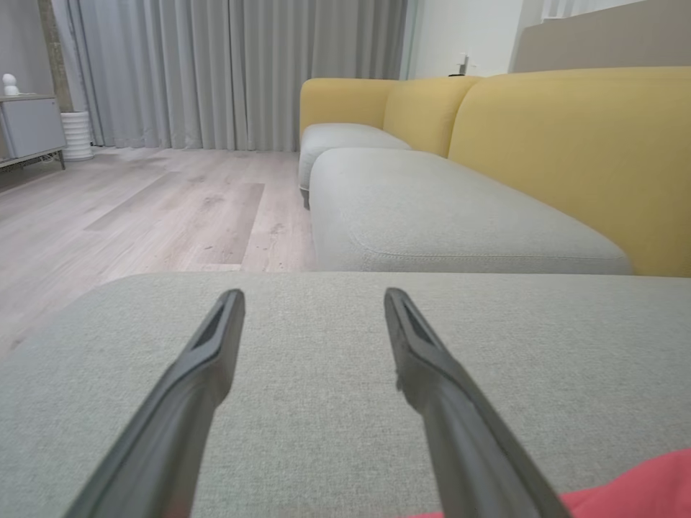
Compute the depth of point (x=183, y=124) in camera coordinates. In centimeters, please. 334.3 centimeters
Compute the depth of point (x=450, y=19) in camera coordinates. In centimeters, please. 237.2 centimeters
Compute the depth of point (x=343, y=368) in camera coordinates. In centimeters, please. 27.7 centimeters
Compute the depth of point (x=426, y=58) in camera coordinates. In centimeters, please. 281.1 centimeters
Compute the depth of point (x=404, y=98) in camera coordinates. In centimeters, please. 226.8 centimeters
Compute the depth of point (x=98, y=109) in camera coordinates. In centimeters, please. 315.8 centimeters
